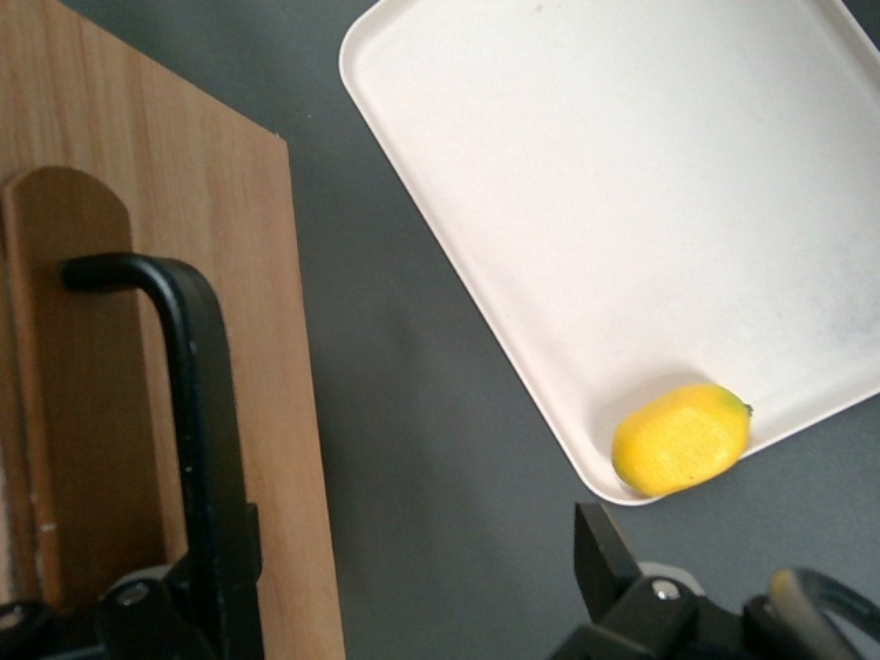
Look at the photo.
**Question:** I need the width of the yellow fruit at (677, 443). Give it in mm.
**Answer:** 51 mm

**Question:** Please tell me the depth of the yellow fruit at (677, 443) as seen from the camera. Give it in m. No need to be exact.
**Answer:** 0.29 m

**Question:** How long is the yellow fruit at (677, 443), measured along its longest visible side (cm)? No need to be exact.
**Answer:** 8 cm

